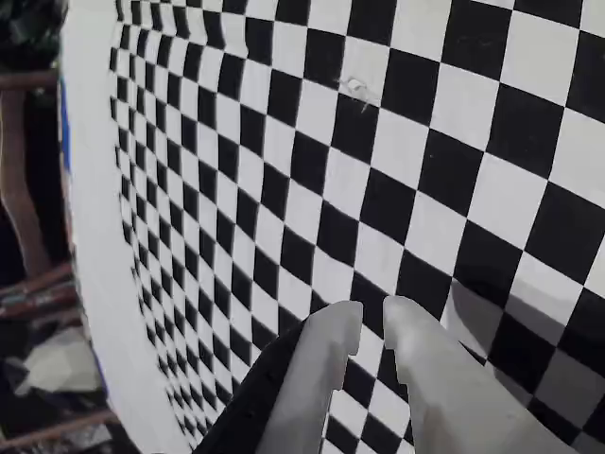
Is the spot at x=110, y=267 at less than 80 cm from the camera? Yes
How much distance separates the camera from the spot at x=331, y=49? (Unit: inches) 6.7 in
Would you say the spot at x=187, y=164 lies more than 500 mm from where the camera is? No
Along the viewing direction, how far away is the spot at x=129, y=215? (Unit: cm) 38.2 cm
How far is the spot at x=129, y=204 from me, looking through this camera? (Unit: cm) 37.6 cm
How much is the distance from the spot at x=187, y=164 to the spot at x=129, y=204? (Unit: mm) 129 mm
